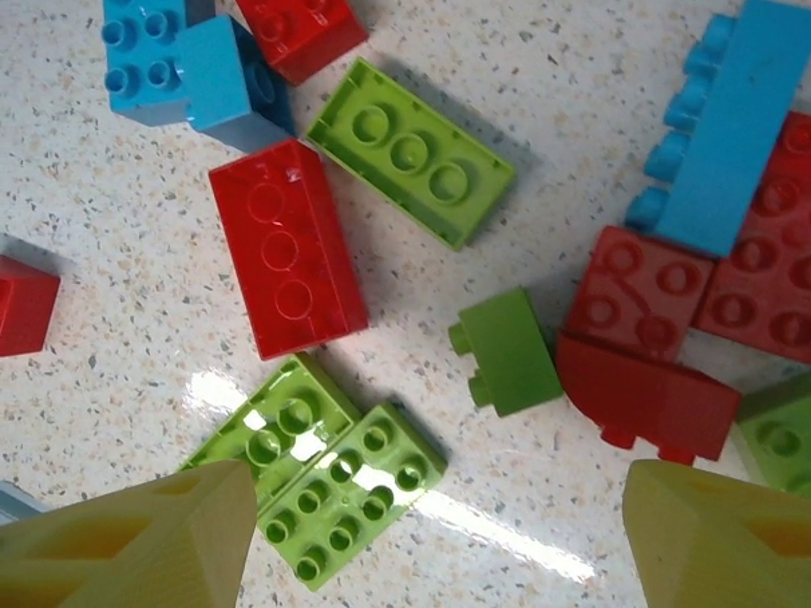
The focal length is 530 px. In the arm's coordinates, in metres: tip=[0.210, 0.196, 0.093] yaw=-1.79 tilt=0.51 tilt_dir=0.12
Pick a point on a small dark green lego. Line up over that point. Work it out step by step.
Small dark green lego: pixel (509, 354)
Spot straight below the gripper: (482, 399)
Offset right in the image ~ 0.010 m
Offset up in the image ~ 0.019 m
Image right, in the arm's axes = (cos(yaw), sin(yaw)) = (cos(-1.79), sin(-1.79)) = (-0.217, -0.976)
Image up, in the arm's axes = (-sin(yaw), cos(yaw)) = (0.976, -0.217)
Move = offset right * image right + offset up * image up = 0.010 * (-0.217, -0.976) + 0.019 * (0.976, -0.217) = (0.016, -0.014) m
Target = tip + move = (0.210, 0.196) + (0.016, -0.014) = (0.226, 0.182) m
Length of the move = sqrt(0.016**2 + (-0.014)**2) = 0.021 m
Lined up to begin with (within 0.02 m)? 0.021 >= 0.02, so no
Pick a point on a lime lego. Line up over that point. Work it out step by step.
Lime lego: pixel (408, 150)
Spot straight below the gripper: (482, 399)
Offset right in the image ~ -0.021 m
Offset up in the image ~ 0.082 m
Image right, in the arm's axes = (cos(yaw), sin(yaw)) = (cos(-1.79), sin(-1.79)) = (-0.217, -0.976)
Image up, in the arm's axes = (-sin(yaw), cos(yaw)) = (0.976, -0.217)
Move = offset right * image right + offset up * image up = -0.021 * (-0.217, -0.976) + 0.082 * (0.976, -0.217) = (0.085, 0.003) m
Target = tip + move = (0.210, 0.196) + (0.085, 0.003) = (0.295, 0.199) m
Length of the move = sqrt(0.085**2 + 0.003**2) = 0.085 m
Lined up to begin with (within 0.02 m)? 0.085 >= 0.02, so no
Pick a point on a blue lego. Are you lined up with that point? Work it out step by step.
Blue lego: pixel (730, 126)
Spot straight below the gripper: (482, 399)
Offset right in the image ~ 0.067 m
Offset up in the image ~ 0.076 m
Image right, in the arm's axes = (cos(yaw), sin(yaw)) = (cos(-1.79), sin(-1.79)) = (-0.217, -0.976)
Image up, in the arm's axes = (-sin(yaw), cos(yaw)) = (0.976, -0.217)
Move = offset right * image right + offset up * image up = 0.067 * (-0.217, -0.976) + 0.076 * (0.976, -0.217) = (0.060, -0.082) m
Target = tip + move = (0.210, 0.196) + (0.060, -0.082) = (0.270, 0.114) m
Length of the move = sqrt(0.060**2 + (-0.082)**2) = 0.102 m
Lined up (within 0.02 m)? 0.102 >= 0.02, so no
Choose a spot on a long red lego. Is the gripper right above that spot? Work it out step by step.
Long red lego: pixel (288, 247)
Spot straight below the gripper: (482, 399)
Offset right in the image ~ -0.058 m
Offset up in the image ~ 0.051 m
Image right, in the arm's axes = (cos(yaw), sin(yaw)) = (cos(-1.79), sin(-1.79)) = (-0.217, -0.976)
Image up, in the arm's axes = (-sin(yaw), cos(yaw)) = (0.976, -0.217)
Move = offset right * image right + offset up * image up = -0.058 * (-0.217, -0.976) + 0.051 * (0.976, -0.217) = (0.062, 0.046) m
Target = tip + move = (0.210, 0.196) + (0.062, 0.046) = (0.272, 0.242) m
Length of the move = sqrt(0.062**2 + 0.046**2) = 0.077 m
Lined up (within 0.02 m)? 0.077 >= 0.02, so no
